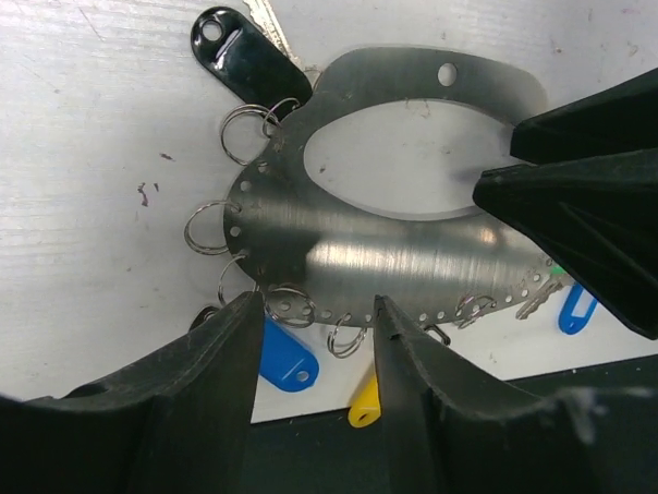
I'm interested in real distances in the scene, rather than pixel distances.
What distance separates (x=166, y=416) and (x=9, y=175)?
133 mm

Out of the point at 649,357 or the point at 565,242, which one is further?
the point at 649,357

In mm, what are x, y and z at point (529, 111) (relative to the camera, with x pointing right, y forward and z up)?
(92, 214, 62)

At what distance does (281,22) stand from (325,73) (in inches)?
0.94

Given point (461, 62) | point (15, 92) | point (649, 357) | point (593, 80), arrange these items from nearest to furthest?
point (15, 92) < point (461, 62) < point (593, 80) < point (649, 357)

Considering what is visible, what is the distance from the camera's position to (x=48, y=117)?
6.10 inches

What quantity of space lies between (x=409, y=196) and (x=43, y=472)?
18.1cm

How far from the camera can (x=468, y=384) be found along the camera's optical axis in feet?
0.252

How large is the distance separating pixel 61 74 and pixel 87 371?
11.1cm

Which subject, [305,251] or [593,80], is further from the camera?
[593,80]

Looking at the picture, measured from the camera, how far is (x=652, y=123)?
0.525 feet

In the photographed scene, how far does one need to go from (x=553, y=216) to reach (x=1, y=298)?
199 mm

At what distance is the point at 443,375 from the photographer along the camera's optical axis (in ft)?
0.270

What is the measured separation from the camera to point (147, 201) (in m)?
0.174

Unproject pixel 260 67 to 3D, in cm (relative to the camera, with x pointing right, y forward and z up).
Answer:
(-2.4, 16.9, 6.4)

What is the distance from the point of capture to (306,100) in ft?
0.590

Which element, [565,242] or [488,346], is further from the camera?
[488,346]

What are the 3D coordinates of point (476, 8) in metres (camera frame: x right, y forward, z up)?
(0.060, 0.191, 0.097)

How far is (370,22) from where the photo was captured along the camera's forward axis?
0.179 metres

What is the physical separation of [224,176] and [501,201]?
106mm

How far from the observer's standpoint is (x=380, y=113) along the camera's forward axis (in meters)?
0.192

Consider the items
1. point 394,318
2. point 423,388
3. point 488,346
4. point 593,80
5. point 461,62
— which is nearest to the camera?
point 423,388

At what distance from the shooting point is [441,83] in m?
0.196
